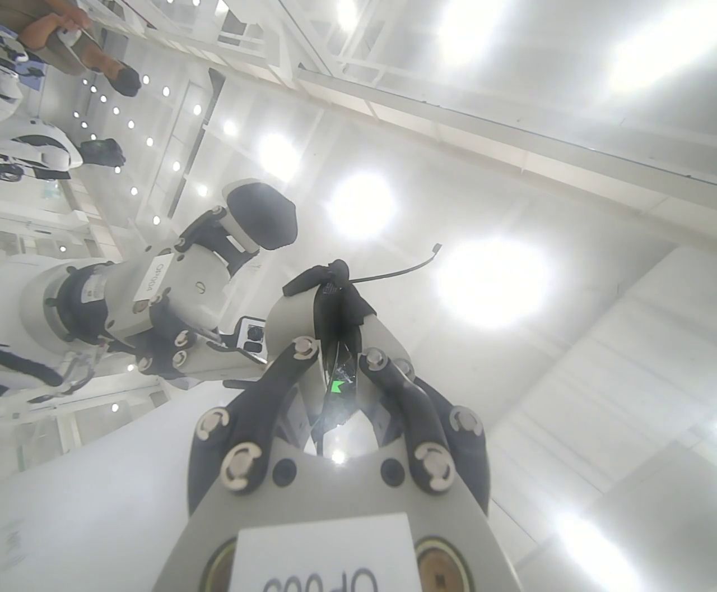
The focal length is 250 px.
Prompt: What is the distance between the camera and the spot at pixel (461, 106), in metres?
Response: Looks like 2.674 metres.

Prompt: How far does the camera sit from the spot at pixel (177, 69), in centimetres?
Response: Looks like 496.2 centimetres.

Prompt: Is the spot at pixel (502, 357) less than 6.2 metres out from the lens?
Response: yep

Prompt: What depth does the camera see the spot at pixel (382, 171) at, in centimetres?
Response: Close to 329.1 centimetres.

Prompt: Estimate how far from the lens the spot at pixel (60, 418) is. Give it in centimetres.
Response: Somewhere near 391.8 centimetres.

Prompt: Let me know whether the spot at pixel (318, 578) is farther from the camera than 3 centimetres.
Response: yep

